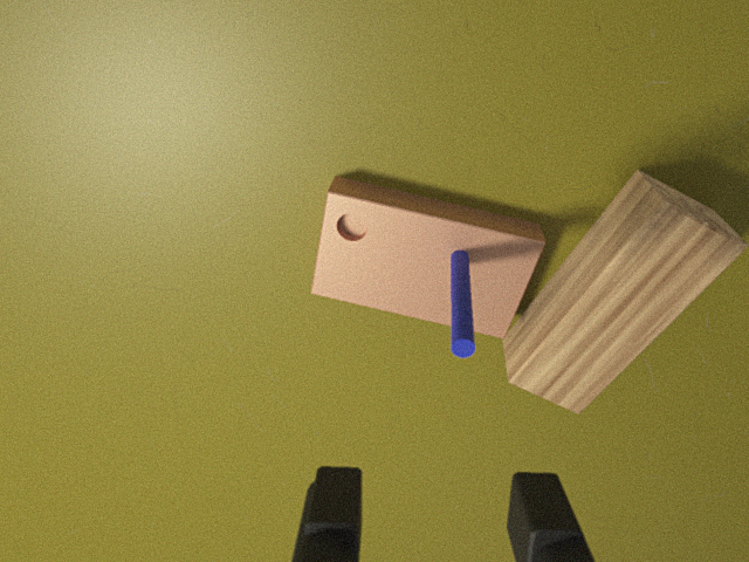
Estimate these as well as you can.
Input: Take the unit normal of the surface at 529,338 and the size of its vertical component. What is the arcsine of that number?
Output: 0 deg
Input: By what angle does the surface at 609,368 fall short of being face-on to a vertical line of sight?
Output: 0 deg
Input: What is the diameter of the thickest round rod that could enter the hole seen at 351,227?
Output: 1.1cm
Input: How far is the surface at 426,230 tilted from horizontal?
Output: 0 deg
